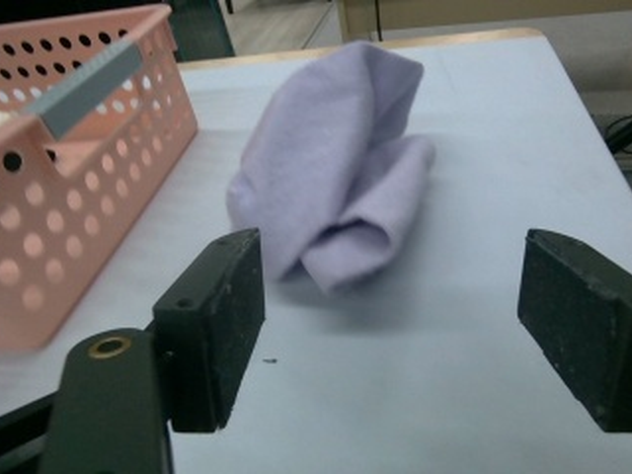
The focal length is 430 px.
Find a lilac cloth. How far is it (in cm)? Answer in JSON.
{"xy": [340, 186], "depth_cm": 17.6}
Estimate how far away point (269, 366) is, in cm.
16.6
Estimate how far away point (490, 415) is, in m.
0.140
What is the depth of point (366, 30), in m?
1.433
